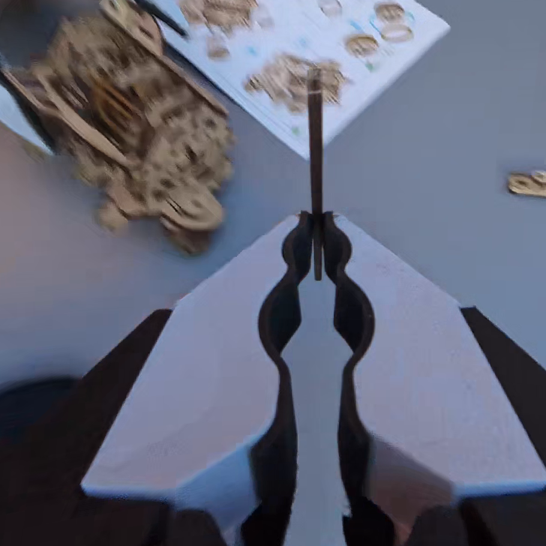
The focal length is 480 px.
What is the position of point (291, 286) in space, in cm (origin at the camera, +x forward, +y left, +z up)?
(10.4, -0.5, -0.3)

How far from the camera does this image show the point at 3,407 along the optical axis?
21.6cm

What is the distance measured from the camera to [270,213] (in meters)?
0.26

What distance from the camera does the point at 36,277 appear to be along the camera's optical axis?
0.837 feet

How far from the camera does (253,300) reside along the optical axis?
3.89 inches

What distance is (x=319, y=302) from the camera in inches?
9.68

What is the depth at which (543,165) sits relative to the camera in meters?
0.27

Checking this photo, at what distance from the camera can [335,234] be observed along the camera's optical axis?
11.9 centimetres

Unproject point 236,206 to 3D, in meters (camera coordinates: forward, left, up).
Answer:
(0.265, 0.017, 0.037)

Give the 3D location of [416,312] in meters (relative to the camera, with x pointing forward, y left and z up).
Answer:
(0.092, -0.029, -0.008)

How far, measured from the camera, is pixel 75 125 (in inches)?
8.22

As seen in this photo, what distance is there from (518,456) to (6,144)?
0.972 ft

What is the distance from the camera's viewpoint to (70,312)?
249mm
